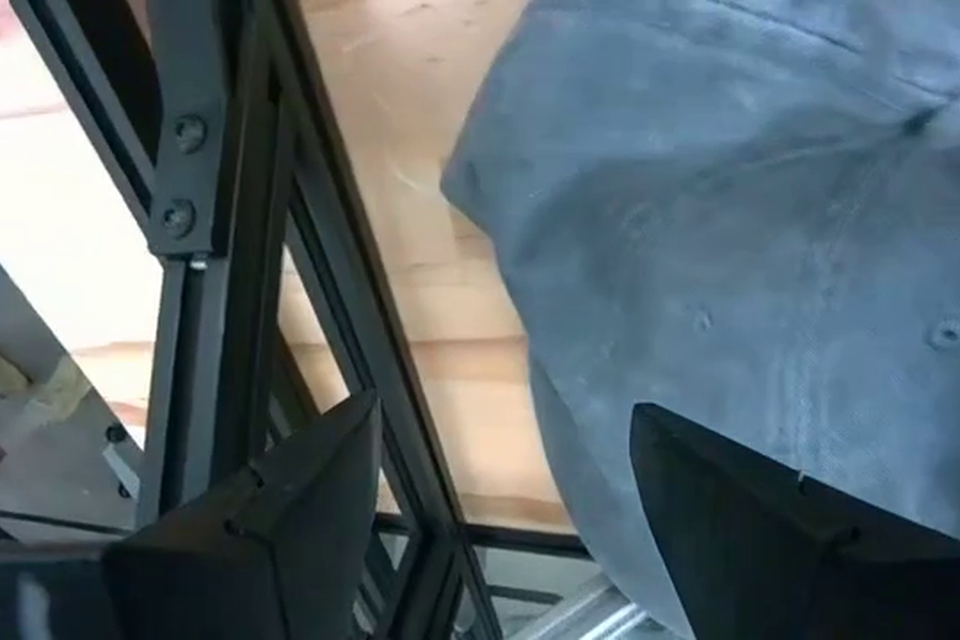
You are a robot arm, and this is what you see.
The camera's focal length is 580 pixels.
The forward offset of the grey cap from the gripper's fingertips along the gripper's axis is 2.4 in.
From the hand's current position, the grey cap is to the right.
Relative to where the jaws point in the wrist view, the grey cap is 1.6 in up.
